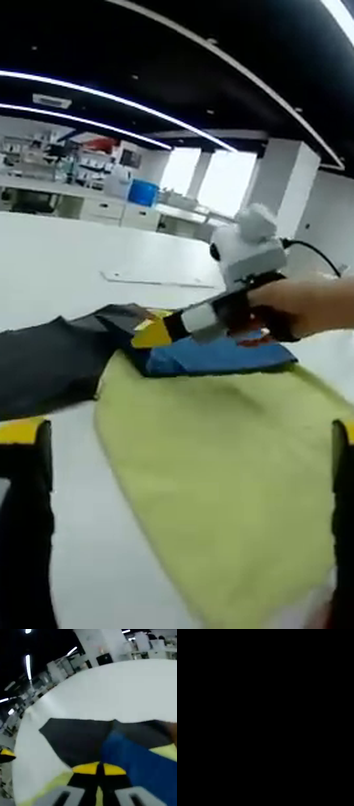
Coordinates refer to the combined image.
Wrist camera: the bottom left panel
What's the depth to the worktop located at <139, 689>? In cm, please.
27.8 cm
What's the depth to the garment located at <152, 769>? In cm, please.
9.6 cm
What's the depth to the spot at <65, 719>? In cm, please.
34.2 cm
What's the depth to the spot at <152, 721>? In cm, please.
15.4 cm
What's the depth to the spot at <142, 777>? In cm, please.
9.7 cm
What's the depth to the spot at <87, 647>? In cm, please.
236.0 cm
